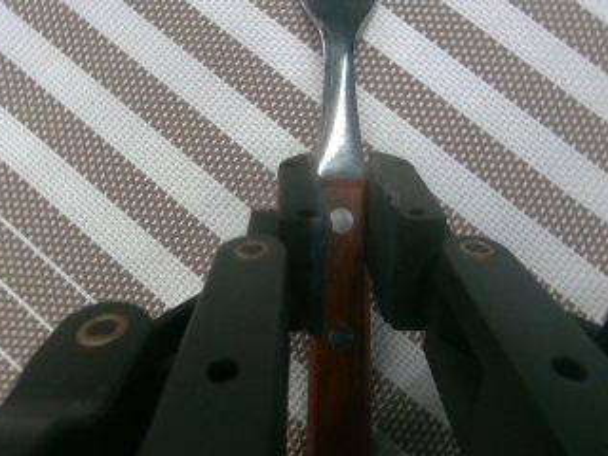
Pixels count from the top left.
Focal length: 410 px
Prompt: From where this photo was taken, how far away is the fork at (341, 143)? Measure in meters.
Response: About 0.099 m

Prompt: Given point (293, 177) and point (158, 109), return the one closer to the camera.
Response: Point (293, 177)

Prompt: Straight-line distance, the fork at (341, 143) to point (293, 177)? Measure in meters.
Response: About 0.017 m

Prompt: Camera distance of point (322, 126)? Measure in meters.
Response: About 0.104 m

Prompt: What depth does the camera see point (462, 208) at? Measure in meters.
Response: About 0.107 m

